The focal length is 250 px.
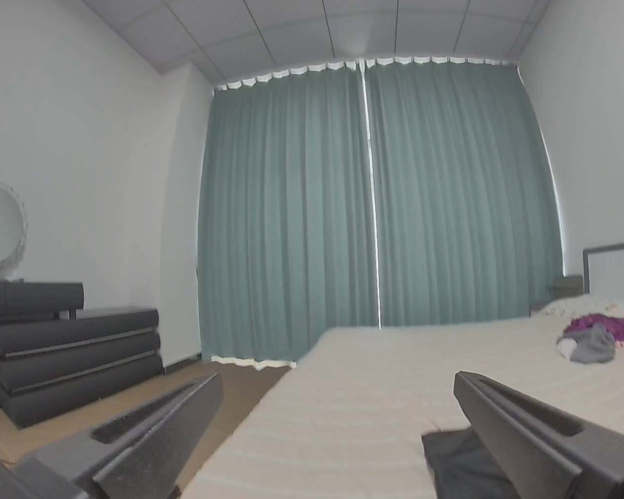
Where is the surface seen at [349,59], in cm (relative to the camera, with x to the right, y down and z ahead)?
(33.0, -193.5, 220.0)

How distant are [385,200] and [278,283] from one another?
1118 mm

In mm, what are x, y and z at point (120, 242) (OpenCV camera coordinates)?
(-1615, -63, 1884)

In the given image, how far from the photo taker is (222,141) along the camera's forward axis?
2430 millimetres

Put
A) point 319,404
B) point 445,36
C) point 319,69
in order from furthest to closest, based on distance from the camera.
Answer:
1. point 319,69
2. point 445,36
3. point 319,404

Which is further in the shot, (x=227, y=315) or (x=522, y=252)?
(x=227, y=315)

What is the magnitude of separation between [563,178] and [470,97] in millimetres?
1128

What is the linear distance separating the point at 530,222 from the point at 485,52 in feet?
5.838

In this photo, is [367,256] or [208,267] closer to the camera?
[367,256]

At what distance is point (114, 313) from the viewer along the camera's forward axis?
150.3 centimetres

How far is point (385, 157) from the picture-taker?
201.5 centimetres

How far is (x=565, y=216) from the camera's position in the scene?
4.941 feet

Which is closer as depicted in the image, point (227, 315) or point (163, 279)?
point (163, 279)

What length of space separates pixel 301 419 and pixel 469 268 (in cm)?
178.5

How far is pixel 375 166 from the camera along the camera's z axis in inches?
79.83

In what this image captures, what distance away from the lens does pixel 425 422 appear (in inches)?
18.36

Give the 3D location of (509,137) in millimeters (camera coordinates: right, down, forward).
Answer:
(1758, -1044, 1776)

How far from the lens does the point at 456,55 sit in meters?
1.930

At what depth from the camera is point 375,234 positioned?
1.970 m

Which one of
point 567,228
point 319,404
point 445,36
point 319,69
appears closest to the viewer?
point 319,404

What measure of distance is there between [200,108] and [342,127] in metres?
1.495

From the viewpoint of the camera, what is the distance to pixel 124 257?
1913mm

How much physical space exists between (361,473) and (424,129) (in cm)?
235.6
